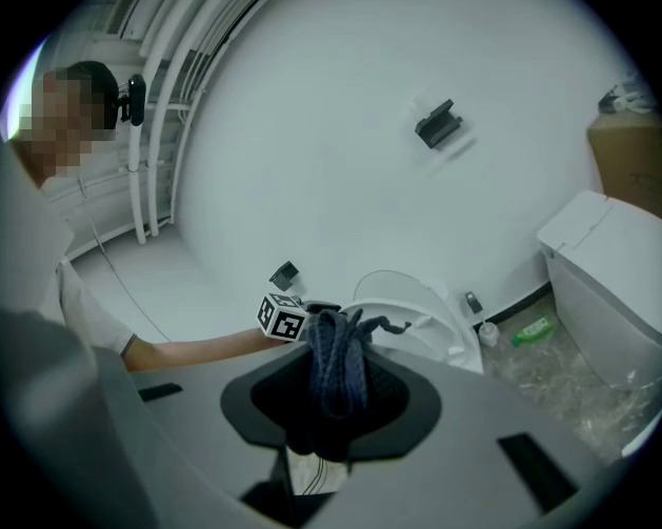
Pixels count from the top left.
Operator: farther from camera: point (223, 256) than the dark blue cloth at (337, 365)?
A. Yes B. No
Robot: A
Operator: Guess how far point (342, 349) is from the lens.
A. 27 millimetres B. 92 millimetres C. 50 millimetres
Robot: B
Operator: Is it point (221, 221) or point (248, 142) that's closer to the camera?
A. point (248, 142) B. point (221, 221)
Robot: A
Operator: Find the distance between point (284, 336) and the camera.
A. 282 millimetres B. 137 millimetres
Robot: A
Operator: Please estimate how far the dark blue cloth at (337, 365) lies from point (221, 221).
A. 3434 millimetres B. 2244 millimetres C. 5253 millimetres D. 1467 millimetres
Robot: D
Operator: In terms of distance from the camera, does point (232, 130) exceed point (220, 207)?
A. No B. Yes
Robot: A
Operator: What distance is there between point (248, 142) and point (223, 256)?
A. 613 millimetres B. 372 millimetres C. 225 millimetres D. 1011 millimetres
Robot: D
